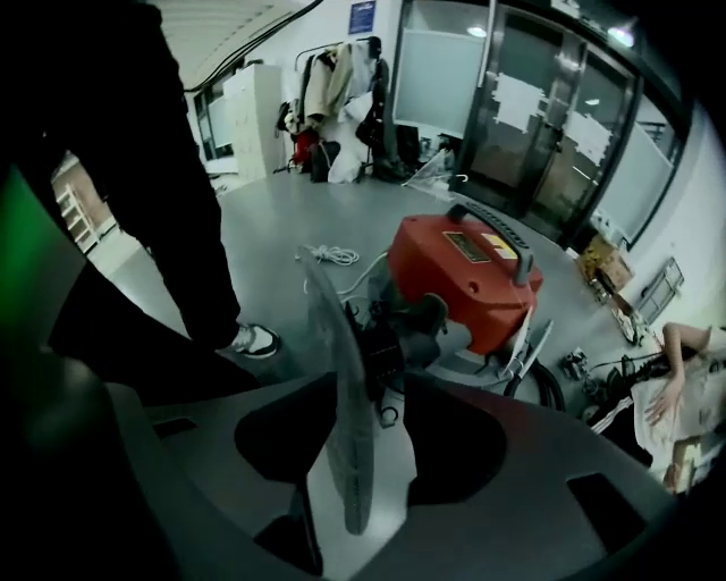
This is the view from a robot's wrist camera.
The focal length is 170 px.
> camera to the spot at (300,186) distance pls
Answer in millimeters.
1505mm
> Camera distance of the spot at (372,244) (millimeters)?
930mm
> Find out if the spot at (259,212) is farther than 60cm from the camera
yes
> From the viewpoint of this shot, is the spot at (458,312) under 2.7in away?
no
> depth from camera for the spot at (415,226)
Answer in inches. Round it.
8in
